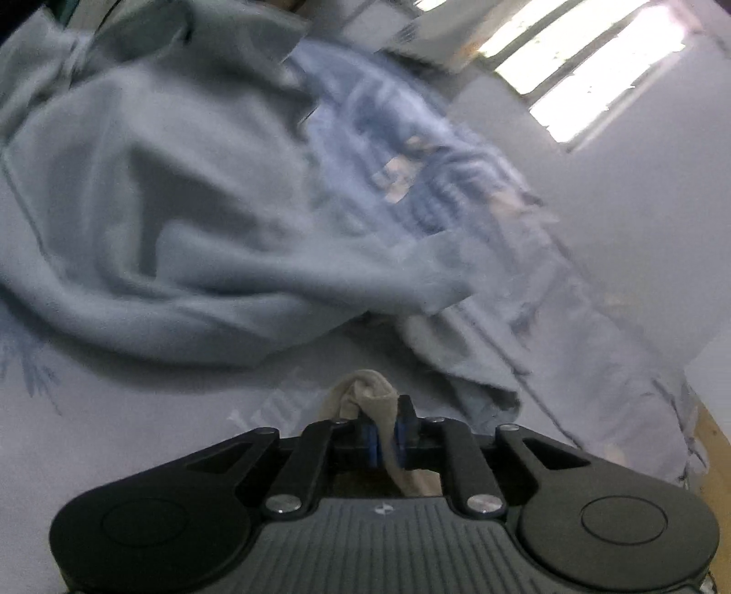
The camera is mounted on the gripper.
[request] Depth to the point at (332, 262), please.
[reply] around 176 mm
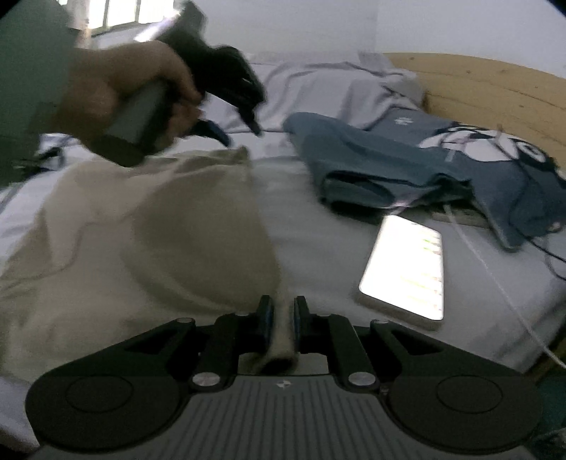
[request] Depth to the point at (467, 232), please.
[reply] around 313 mm
